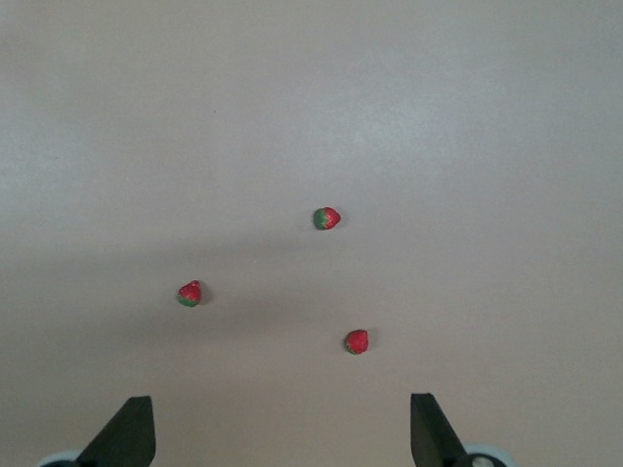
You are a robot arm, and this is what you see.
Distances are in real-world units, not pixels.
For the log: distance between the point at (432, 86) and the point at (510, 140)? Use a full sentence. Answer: A straight line from the point at (432, 86) to the point at (510, 140) would be 133 mm long.
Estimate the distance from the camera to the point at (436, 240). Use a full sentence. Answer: From where the picture was taken, the point at (436, 240) is about 629 mm away.
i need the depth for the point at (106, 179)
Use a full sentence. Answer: The range from the camera to the point at (106, 179) is 625 mm.
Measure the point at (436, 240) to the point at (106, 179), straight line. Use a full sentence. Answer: Taking depth into account, the point at (436, 240) and the point at (106, 179) are 483 mm apart.
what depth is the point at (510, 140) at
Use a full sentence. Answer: The point at (510, 140) has a depth from the camera of 604 mm.
